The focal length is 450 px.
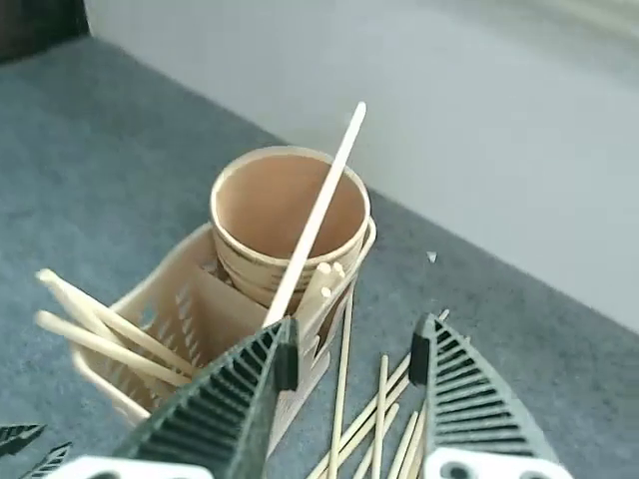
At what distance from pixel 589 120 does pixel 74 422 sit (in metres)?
0.430

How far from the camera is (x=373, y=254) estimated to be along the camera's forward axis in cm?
44.5

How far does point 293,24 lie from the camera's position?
1.443 ft

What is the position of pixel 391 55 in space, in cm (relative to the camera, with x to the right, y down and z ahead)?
(5.4, -16.5, 40.3)

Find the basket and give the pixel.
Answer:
(185,304)

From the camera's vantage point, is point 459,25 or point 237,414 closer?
point 237,414

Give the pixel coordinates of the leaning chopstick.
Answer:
(319, 200)

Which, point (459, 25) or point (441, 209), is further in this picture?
point (441, 209)

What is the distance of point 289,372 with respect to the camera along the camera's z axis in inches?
4.74

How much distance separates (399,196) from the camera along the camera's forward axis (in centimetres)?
49.4

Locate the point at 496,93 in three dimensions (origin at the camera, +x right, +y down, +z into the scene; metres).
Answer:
(0.136, -0.121, 0.372)

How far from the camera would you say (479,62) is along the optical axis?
0.364 metres

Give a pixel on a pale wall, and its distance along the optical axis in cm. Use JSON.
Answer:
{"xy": [449, 120], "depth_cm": 40.9}

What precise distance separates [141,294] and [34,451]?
17.0 cm

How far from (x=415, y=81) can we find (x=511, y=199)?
14.1cm

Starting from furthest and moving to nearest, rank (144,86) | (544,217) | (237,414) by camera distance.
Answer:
(144,86) → (544,217) → (237,414)

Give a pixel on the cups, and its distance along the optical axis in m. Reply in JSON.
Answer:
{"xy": [265, 205], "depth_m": 0.246}

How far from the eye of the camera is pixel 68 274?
1.245ft

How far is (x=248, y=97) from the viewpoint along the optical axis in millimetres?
532

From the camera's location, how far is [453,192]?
0.454 metres

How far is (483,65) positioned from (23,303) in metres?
0.413
